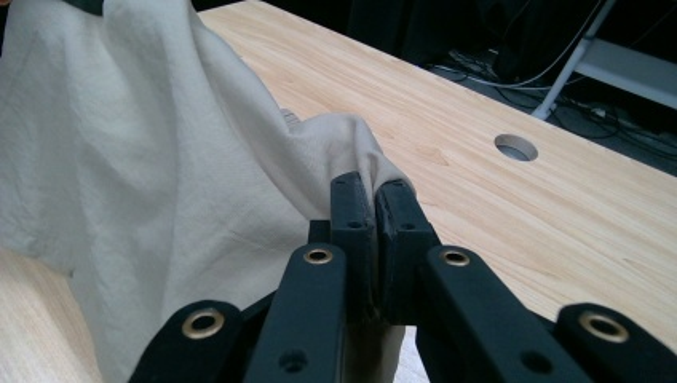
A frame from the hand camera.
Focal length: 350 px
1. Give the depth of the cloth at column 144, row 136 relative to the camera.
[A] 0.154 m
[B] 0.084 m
[A] 0.154 m
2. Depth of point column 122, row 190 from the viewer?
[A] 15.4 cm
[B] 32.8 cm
[A] 15.4 cm
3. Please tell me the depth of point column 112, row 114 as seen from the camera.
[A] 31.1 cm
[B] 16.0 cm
[B] 16.0 cm
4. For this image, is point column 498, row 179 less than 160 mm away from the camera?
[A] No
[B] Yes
[A] No
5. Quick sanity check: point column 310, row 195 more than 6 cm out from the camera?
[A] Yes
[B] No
[A] Yes
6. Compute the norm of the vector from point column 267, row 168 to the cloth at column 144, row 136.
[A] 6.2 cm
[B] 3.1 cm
[A] 6.2 cm
